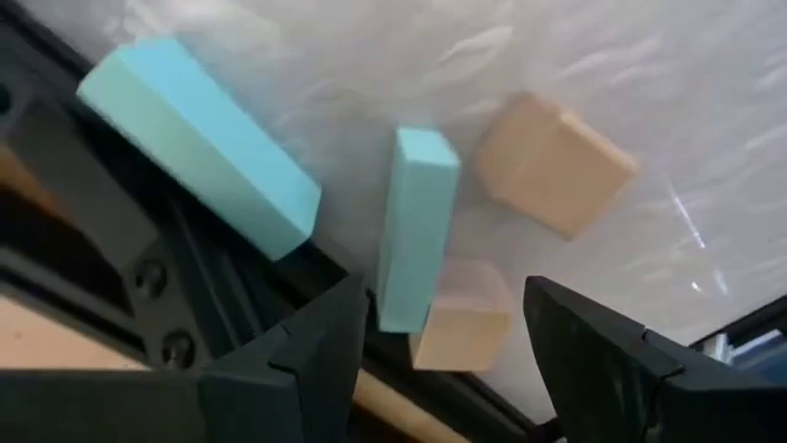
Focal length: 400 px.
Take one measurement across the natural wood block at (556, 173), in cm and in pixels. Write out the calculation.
Physical size ≈ 4.4 cm
Endpoints: (492, 125), (605, 209)
Apparent size = √((605 − 492)² + (209 − 125)²) = 141 px
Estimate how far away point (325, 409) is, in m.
0.073
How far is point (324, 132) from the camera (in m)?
0.129
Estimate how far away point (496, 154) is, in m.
0.126
